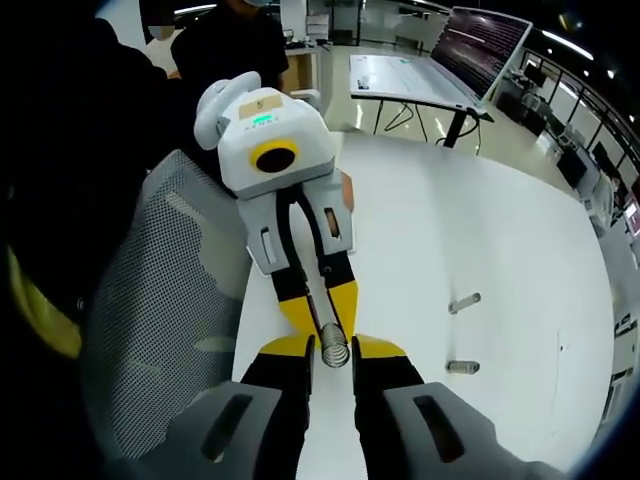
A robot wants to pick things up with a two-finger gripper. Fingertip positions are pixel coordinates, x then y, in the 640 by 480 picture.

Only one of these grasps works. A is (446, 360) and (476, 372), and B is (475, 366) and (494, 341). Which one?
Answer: A

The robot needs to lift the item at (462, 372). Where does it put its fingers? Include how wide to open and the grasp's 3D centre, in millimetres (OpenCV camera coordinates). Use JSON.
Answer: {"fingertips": [[450, 384], [471, 351]], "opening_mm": 49, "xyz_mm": [155, 144, 179]}

